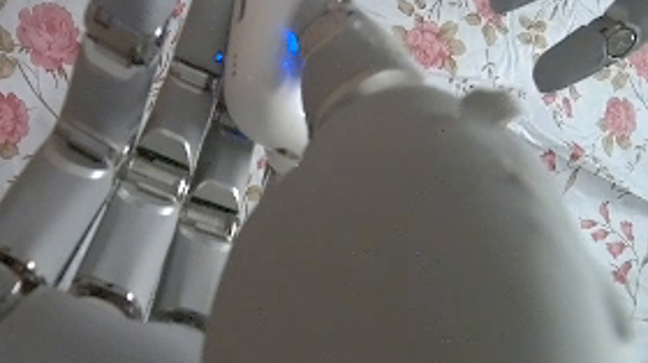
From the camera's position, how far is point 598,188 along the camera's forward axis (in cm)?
71.5

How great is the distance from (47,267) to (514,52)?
677 mm

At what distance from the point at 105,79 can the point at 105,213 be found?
0.088ft

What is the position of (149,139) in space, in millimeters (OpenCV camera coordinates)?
(-42, -9, 118)

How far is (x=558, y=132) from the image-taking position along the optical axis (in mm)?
698

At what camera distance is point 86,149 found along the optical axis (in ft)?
0.33

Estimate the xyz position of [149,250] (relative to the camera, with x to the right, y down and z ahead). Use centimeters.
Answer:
(-4.0, 1.5, 11.1)

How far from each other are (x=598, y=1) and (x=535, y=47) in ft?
0.37

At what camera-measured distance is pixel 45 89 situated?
0.47m

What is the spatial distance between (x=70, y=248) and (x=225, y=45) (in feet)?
0.20

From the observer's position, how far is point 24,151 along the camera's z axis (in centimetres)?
45.6

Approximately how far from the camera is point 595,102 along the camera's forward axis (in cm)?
72.4

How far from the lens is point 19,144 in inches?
17.90

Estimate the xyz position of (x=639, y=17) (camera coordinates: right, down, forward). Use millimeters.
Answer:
(107, -53, 206)

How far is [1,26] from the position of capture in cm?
45.5

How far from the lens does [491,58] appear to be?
2.205 ft
